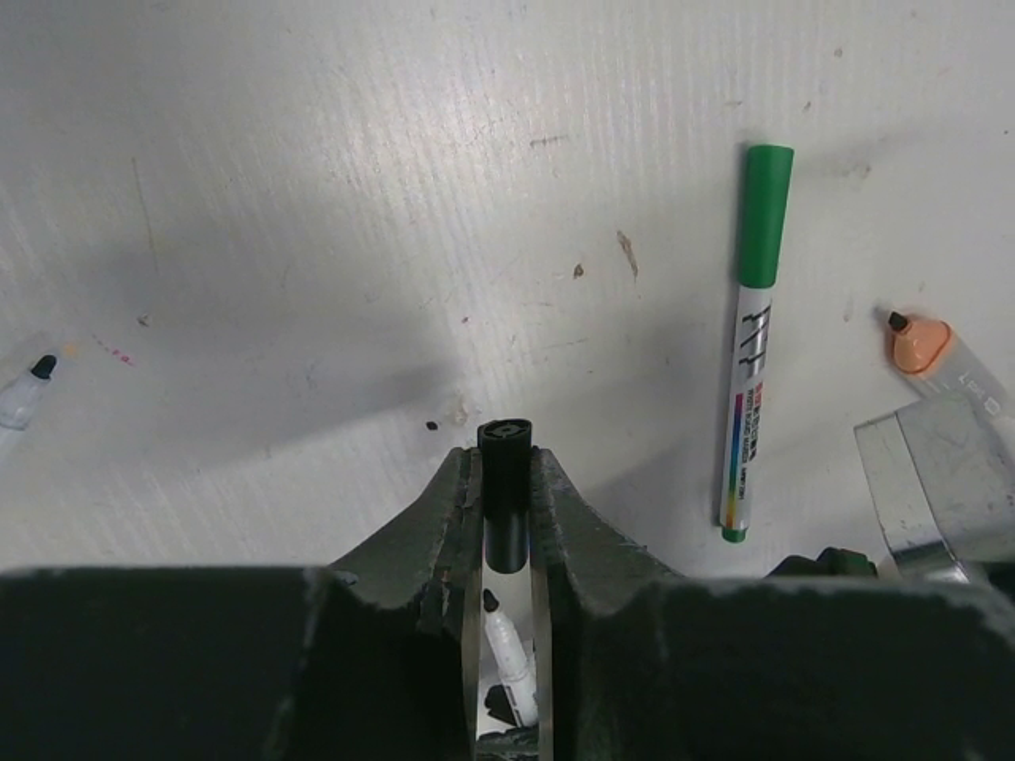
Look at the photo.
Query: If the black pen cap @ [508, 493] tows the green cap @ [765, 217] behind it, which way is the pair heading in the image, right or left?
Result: left
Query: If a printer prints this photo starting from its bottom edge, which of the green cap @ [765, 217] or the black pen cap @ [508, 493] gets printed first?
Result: the black pen cap
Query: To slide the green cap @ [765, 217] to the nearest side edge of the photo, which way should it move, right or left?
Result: right
